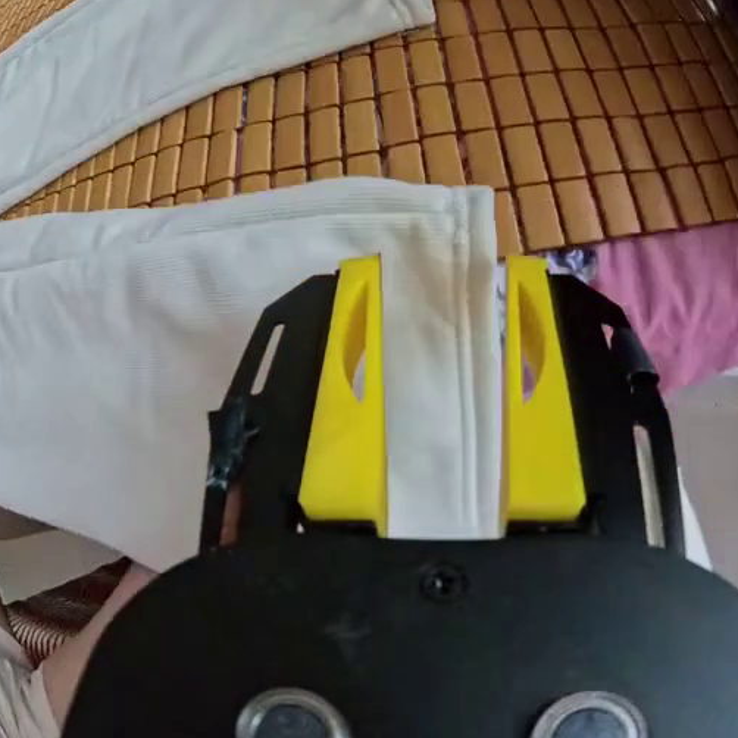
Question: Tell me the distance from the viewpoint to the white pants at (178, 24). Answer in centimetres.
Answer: 26.2 centimetres

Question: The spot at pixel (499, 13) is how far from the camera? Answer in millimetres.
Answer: 207 millimetres

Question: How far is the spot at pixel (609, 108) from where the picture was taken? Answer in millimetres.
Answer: 194 millimetres

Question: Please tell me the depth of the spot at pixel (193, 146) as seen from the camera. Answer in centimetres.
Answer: 25.7 centimetres

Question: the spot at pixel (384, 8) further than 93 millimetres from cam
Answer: Yep

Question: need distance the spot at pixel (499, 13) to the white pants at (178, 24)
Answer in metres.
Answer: 0.282 metres

